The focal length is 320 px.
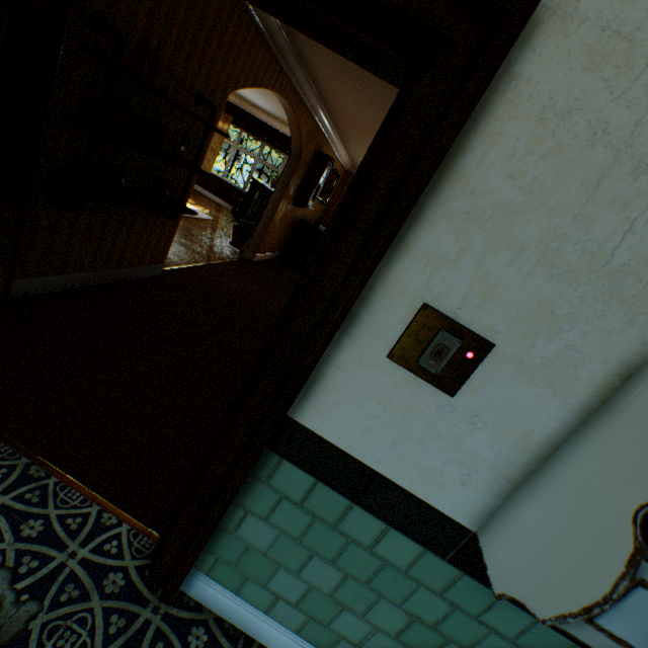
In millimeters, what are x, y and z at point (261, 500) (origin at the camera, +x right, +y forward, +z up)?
(-254, 1324, -722)

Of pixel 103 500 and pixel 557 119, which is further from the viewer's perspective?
pixel 103 500

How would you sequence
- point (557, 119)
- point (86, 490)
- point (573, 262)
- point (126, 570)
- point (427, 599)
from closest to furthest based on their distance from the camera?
point (557, 119), point (573, 262), point (427, 599), point (126, 570), point (86, 490)

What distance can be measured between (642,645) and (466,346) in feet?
2.58

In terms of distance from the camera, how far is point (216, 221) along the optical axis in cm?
872

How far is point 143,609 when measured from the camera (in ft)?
4.63

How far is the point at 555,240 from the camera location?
35.4 inches

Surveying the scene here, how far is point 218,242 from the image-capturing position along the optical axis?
7.03 metres

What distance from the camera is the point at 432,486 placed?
3.80 feet

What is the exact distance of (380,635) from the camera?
1380mm

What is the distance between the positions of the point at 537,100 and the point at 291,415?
1.19 m

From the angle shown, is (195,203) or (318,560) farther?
(195,203)

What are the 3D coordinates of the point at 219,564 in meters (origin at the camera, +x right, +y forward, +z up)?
(-0.47, 1.46, -1.08)

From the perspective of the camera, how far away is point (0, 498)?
4.87ft

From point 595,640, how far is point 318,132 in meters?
7.35

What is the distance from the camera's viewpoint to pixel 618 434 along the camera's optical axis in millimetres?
887

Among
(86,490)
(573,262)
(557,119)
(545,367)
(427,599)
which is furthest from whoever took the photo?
(86,490)

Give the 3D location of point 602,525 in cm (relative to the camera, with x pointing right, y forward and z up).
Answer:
(68, 79, -50)

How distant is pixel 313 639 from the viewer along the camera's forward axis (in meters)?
1.46

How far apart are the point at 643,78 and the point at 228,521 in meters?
1.96

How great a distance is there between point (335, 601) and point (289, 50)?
17.1ft

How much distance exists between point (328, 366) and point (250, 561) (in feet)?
3.28
